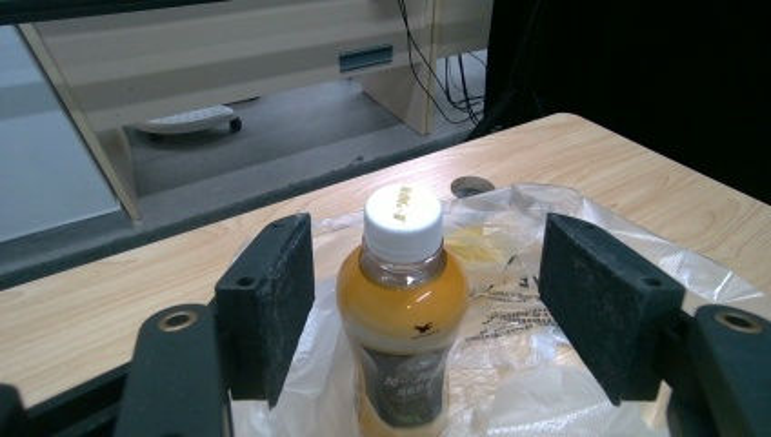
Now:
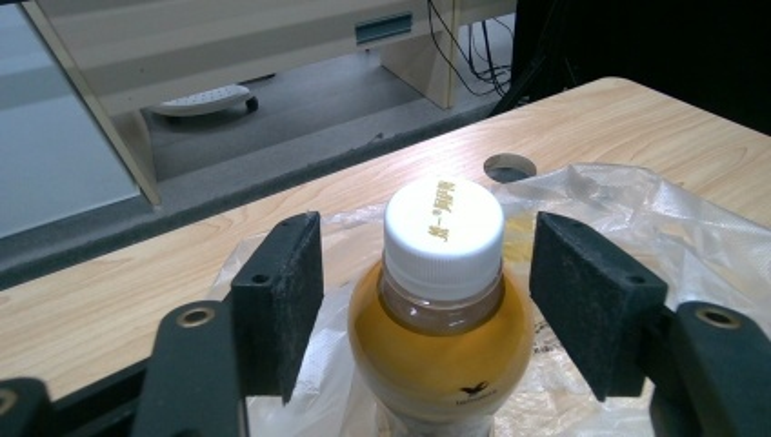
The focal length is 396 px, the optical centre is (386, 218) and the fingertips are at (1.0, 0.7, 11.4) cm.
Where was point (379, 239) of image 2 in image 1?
[359, 241]
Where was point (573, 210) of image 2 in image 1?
[516, 219]
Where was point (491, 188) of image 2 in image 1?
[451, 202]
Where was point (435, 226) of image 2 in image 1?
[397, 213]
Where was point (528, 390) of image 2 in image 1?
[479, 367]
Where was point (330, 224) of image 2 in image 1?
[318, 227]
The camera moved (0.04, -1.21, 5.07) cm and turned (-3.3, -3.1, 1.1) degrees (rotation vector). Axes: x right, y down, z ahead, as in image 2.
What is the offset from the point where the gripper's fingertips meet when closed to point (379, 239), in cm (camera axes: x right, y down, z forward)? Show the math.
Match in image 1: (359, 241)
Lens distortion: small
Without the rotation = (359, 241) rotated by (3.3, 3.1, -1.1) degrees = (381, 218)
Disparity in y = 218 − 239 = -21 px
Pixels from centre = 218 − 218 = 0 px
Depth = (focal length × move down − pixels from centre × move ahead) ÷ disparity = (396 × (-1.21) − 0 × 5.07) ÷ (-21) = (-479.16 − 0) ÷ (-21) = -479.16 ÷ (-21) = 22.8 cm
Right of the camera = (x − centre x) × depth ÷ focal length = (379 − 386) × 22.8 ÷ 396 = -0.4 cm
Down from the camera = (y − centre y) × depth ÷ focal length = (239 − 218) × 22.8 ÷ 396 = 1.2 cm
From the fingertips = (right, down, depth) − fingertips = (-0.4, 1.2, 22.8) − (1.0, 0.7, 11.4) = (-1.4, 0.5, 11.4) cm
Between the fingers? no
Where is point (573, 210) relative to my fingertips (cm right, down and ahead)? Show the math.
Match in image 1: (516, 219)
Lens distortion: small
Without the rotation = (516, 219) rotated by (3.3, 3.1, -1.1) degrees = (540, 193)
Disparity in x = 540 − 573 = -33 px
Pixels from centre = 540 − 386 = 154 px
Depth = (focal length × move right − pixels from centre × move ahead) ÷ disparity = (396 × 0.04 − 154 × 5.07) ÷ (-33) = (15.84 − 780.78) ÷ (-33) = -764.94 ÷ (-33) = 23.2 cm
Right of the camera = (x − centre x) × depth ÷ focal length = (573 − 386) × 23.2 ÷ 396 = 11.0 cm
Down from the camera = (y − centre y) × depth ÷ focal length = (210 − 218) × 23.2 ÷ 396 = -0.5 cm
From the fingertips = (right, down, depth) − fingertips = (11.0, -0.5, 23.2) − (1.0, 0.7, 11.4) = (10.0, -1.2, 11.8) cm
Between the fingers? no
